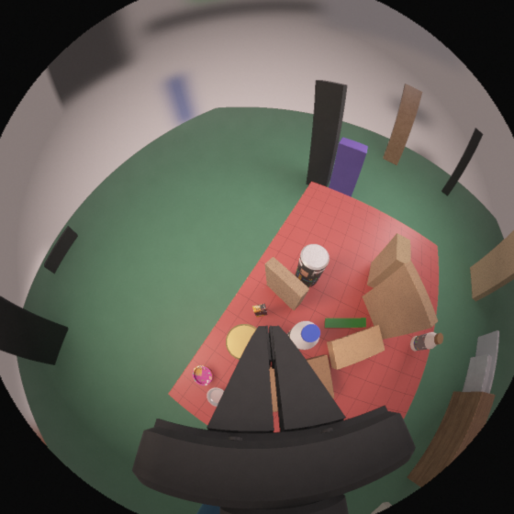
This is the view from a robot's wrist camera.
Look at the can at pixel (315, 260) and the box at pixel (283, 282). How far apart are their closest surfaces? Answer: 38 millimeters.
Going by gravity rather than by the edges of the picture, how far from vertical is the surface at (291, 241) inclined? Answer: 90 deg.
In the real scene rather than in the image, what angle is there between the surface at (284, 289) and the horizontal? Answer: 90 deg.
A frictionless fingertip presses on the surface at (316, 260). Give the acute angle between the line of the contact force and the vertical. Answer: 0 deg.
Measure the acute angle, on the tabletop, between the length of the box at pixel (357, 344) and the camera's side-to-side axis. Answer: 8 deg.
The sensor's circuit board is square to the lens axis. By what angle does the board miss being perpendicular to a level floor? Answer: 60 deg.
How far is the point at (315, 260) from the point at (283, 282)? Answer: 87 millimeters.
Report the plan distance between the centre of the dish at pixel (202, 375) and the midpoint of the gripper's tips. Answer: 197 millimeters.
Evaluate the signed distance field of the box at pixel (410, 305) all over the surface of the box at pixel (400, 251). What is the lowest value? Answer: 23 millimeters.
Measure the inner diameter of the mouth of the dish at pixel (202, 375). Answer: 47 millimeters.
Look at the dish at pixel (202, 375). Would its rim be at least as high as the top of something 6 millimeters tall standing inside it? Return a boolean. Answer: True
